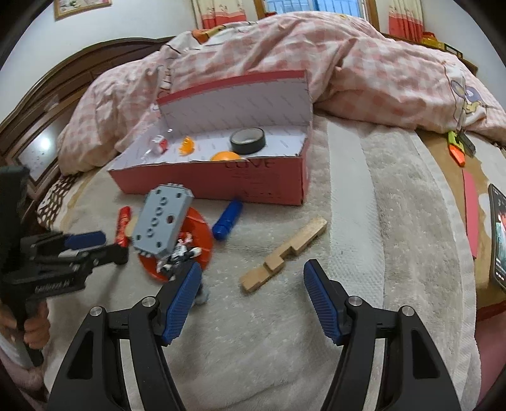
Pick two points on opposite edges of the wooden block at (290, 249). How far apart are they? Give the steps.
True span ≈ 7.8 cm
Opposite edges: (242, 289), (326, 220)
Apparent span = √((326 − 242)² + (289 − 220)²) = 109 px
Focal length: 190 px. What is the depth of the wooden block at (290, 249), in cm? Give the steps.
Depth = focal length × true span ÷ apparent span = 190 × 7.8 ÷ 109 = 13.6 cm
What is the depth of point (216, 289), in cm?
14.0
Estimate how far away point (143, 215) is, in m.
0.151
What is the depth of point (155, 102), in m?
0.332
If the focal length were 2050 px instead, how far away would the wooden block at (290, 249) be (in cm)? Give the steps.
Depth = focal length × true span ÷ apparent span = 2050 × 7.8 ÷ 109 = 146.7 cm
